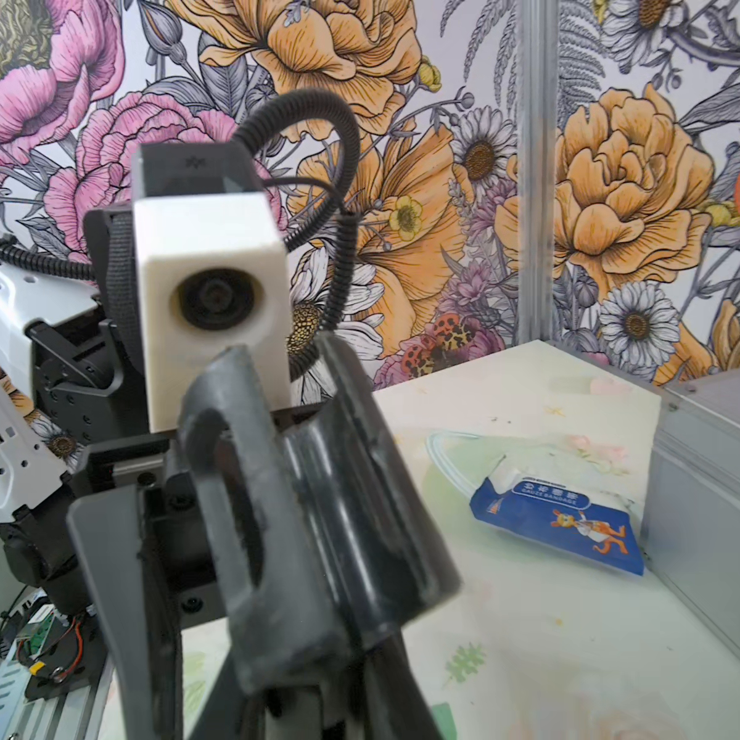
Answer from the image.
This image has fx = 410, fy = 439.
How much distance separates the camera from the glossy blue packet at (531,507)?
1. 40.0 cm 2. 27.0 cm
1. 40.0 cm
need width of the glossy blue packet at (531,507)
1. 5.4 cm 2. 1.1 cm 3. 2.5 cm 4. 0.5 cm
1. 5.4 cm
